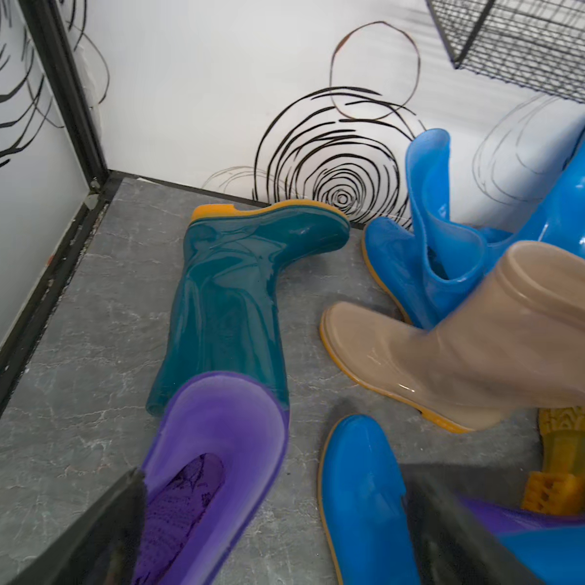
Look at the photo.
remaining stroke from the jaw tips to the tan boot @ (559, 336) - 13.5 cm
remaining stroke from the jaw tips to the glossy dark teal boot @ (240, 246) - 35.9 cm
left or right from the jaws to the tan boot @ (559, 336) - Right
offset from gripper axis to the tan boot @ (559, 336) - 20.2 cm to the right; 4.2 cm down
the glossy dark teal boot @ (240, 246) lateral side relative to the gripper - Left
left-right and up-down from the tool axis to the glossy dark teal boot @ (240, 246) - 5.0 cm to the left; 5.5 cm down
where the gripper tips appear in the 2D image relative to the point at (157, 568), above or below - Above
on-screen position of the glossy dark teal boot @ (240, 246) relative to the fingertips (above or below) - Above
